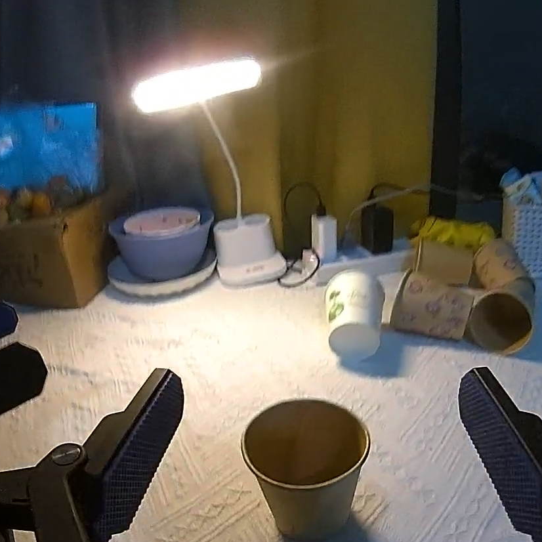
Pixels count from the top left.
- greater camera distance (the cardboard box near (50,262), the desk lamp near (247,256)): desk lamp
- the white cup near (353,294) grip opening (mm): 57
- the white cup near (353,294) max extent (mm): 100
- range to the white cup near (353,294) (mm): 426
